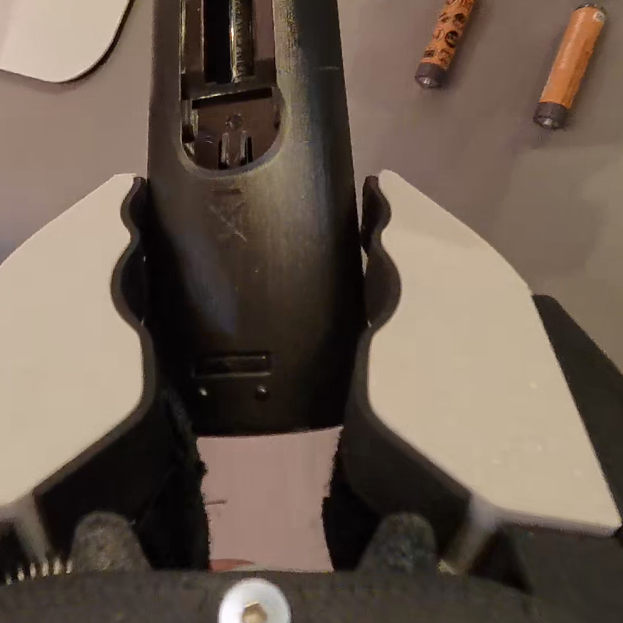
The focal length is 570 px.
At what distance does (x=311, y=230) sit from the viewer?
0.348 feet

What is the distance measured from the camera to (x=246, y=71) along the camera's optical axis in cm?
11.6

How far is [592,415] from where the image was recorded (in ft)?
0.255

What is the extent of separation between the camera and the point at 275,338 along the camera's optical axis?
4.04 inches

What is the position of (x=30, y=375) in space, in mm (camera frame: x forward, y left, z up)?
(75, 38, -8)

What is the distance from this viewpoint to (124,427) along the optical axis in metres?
0.070

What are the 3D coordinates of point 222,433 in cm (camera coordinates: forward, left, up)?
(10.3, 1.6, -2.0)

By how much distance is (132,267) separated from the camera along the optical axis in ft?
0.315

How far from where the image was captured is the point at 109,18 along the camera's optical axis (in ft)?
0.835

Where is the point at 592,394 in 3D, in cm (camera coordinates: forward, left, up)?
(8.0, -3.5, -1.0)

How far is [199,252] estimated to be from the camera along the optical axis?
0.105m

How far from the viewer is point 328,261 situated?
10.7 cm
